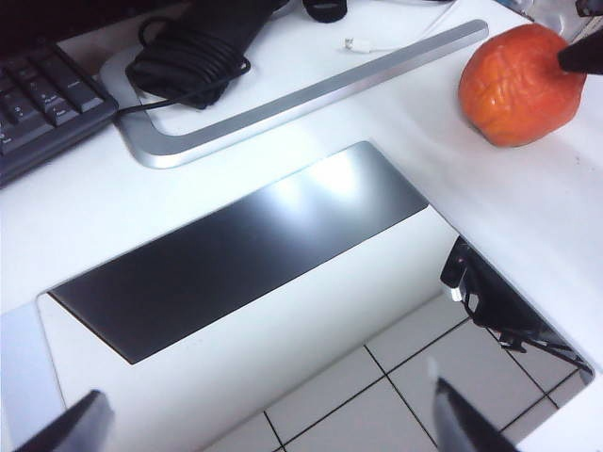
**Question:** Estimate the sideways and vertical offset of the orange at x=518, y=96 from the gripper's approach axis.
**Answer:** Right 5.3 inches, then up 0.9 inches.

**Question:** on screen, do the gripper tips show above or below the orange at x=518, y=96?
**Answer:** Below.

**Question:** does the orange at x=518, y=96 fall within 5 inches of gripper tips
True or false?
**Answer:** False.

